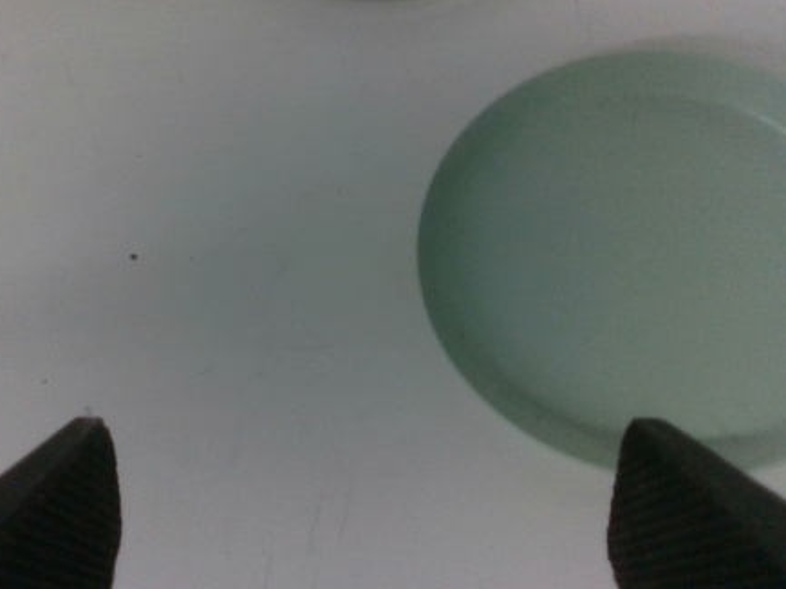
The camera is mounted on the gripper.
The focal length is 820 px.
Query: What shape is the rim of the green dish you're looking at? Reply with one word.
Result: Round
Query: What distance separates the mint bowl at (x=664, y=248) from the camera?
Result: 34.2 centimetres.
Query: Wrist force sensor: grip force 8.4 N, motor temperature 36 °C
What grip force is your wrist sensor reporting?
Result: My wrist sensor reports a grip force of 8.4 N.
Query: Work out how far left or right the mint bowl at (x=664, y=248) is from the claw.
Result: That's 13.6 centimetres right.
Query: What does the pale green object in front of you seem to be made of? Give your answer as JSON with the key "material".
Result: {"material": "plastic"}
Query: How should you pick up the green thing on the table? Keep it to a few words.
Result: Grip its rim gently
